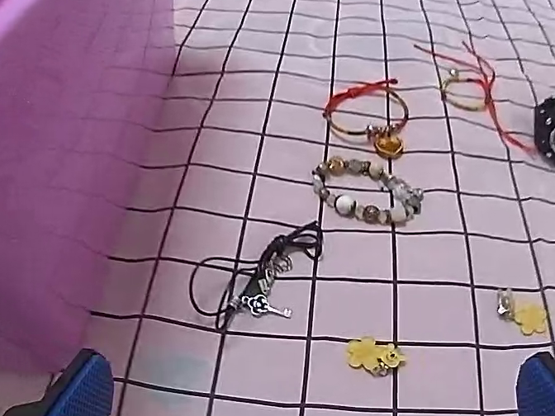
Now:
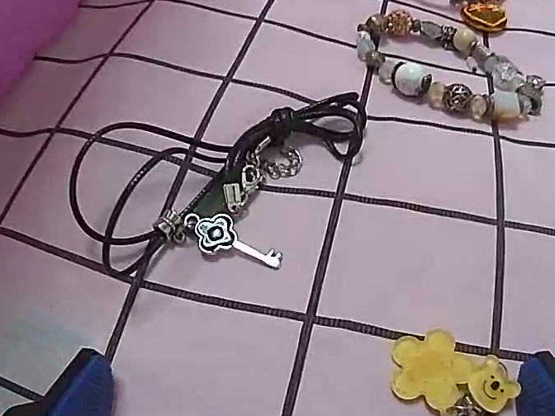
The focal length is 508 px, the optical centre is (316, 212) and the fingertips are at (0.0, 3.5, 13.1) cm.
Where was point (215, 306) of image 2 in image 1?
[264, 338]
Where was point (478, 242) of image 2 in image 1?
[384, 292]
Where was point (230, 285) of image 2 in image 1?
[269, 327]
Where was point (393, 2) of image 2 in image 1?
[331, 145]
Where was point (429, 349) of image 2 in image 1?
[363, 344]
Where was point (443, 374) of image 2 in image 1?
[370, 354]
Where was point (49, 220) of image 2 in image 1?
[173, 308]
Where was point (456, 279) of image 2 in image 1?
[374, 311]
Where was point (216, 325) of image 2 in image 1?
[266, 346]
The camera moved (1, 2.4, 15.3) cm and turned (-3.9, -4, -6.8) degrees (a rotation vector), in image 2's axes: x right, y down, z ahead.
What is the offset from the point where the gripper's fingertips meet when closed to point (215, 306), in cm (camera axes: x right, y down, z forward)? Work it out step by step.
In image 1: (264, 338)
Lens distortion: small
With the camera's turn undone = (264, 338) rotated by (3.9, 4, 6.8) degrees = (288, 297)
Shift in x = 288 − 215 = 73 px
Pixels from centre = 288 − 316 = -28 px
Depth = (focal length × move right − pixels from centre × move ahead) ÷ shift = (508 × 1 − (-28) × 15.3) ÷ 73 = (508 − (-428.4)) ÷ 73 = 936.4 ÷ 73 = 12.8 cm
Right of the camera = (x − centre x) × depth ÷ focal length = (215 − 316) × 12.8 ÷ 508 = -2.5 cm
Down from the camera = (y − centre y) × depth ÷ focal length = (306 − 212) × 12.8 ÷ 508 = 2.4 cm
Offset = (right, down, depth) − fingertips = (-2.5, 2.4, 12.8) − (0.0, 3.5, 13.1) = (-2.5, -1.1, -0.3) cm
Between the fingers? maybe
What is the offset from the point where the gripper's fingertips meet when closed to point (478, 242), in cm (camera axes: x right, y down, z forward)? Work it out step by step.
In image 1: (384, 292)
Lens distortion: small
With the camera's turn undone = (384, 292) rotated by (3.9, 4, 6.8) degrees = (412, 267)
Shift in x = 412 − 478 = -66 px
Pixels from centre = 412 − 316 = 96 px
Depth = (focal length × move right − pixels from centre × move ahead) ÷ shift = (508 × 1 − 96 × 15.3) ÷ (-66) = (508 − 1468.8) ÷ (-66) = -960.8 ÷ (-66) = 14.6 cm
Right of the camera = (x − centre x) × depth ÷ focal length = (478 − 316) × 14.6 ÷ 508 = 4.7 cm
Down from the camera = (y − centre y) × depth ÷ focal length = (242 − 212) × 14.6 ÷ 508 = 0.9 cm
Offset = (right, down, depth) − fingertips = (4.7, 0.9, 14.6) − (0.0, 3.5, 13.1) = (4.7, -2.6, 1.5) cm
Between the fingers? no
